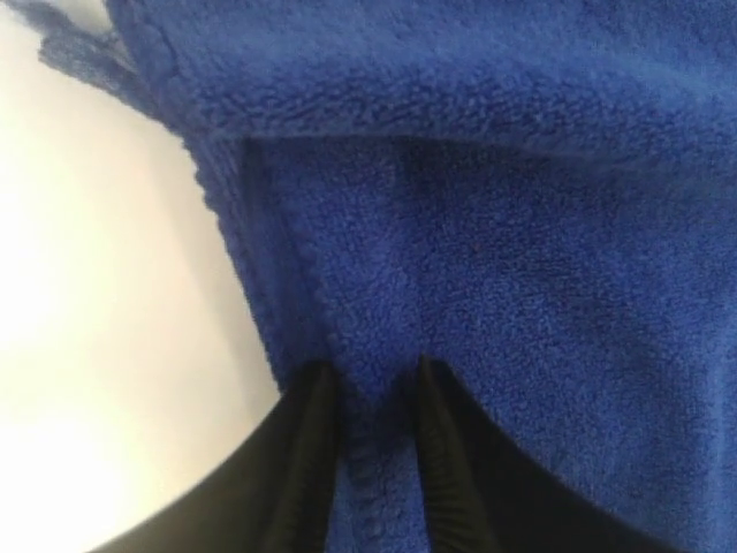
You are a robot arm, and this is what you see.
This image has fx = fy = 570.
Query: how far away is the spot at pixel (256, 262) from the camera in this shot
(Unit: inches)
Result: 4.6 in
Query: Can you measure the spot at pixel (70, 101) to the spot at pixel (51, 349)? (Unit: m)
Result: 0.053 m
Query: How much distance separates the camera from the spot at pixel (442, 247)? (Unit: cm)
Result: 12.6 cm
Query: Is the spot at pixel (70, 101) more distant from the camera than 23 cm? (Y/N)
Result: N
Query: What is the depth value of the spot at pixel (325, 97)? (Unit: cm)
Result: 9.1 cm
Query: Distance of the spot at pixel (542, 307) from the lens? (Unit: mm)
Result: 133 mm
